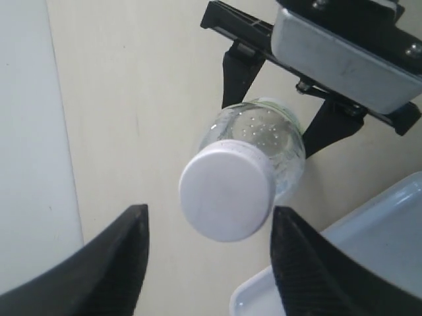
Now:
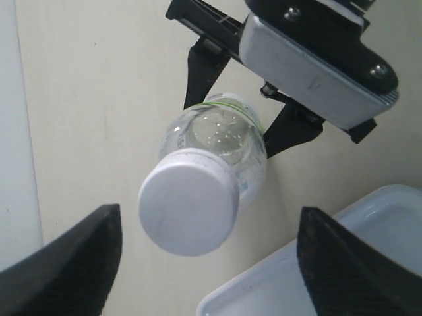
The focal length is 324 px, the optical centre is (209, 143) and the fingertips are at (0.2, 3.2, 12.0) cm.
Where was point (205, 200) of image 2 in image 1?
[241, 184]
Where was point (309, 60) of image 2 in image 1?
[340, 46]
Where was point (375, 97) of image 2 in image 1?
[412, 77]
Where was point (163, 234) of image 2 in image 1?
[202, 220]
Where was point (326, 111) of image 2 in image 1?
[364, 97]
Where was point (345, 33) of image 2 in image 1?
[376, 16]
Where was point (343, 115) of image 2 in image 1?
[381, 99]
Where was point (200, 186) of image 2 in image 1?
[236, 171]
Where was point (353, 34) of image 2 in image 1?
[384, 18]
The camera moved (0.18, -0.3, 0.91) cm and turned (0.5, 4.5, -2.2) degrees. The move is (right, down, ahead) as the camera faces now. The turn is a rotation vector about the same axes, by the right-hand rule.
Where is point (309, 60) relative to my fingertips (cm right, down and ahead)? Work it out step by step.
In image 1: (340, 46)
Lens distortion: small
Without the rotation = (340, 46) rotated by (-0.5, -4.5, 2.2) degrees = (314, 56)
Parallax in x = 314 − 309 = 5 px, too small to triangulate
Depth by eye ≈ 13.3 cm
Right of the camera = (x − centre x) × depth / focal length = (309 − 209) × 13.3 / 324 = 4.1 cm
Down from the camera = (y − centre y) × depth / focal length = (60 − 143) × 13.3 / 324 = -3.4 cm
From the fingertips = (right, down, depth) − fingertips = (4.1, -3.4, 13.3) − (0.2, 3.2, 12.0) = (3.9, -6.6, 1.3) cm
Would closing now pinch that exact spot? no
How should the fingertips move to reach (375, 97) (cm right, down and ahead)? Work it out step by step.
In image 1: (412, 77)
Lens distortion: small
Without the rotation = (412, 77) rotated by (-0.5, -4.5, 2.2) degrees = (380, 90)
Parallax in y = 90 − 97 = -7 px, too small to triangulate
Depth by eye ≈ 13.1 cm
Right of the camera = (x − centre x) × depth / focal length = (375 − 209) × 13.1 / 324 = 6.7 cm
Down from the camera = (y − centre y) × depth / focal length = (97 − 143) × 13.1 / 324 = -1.9 cm
From the fingertips = (right, down, depth) − fingertips = (6.7, -1.9, 13.1) − (0.2, 3.2, 12.0) = (6.5, -5.1, 1.1) cm
Would closing now pinch that exact spot? no
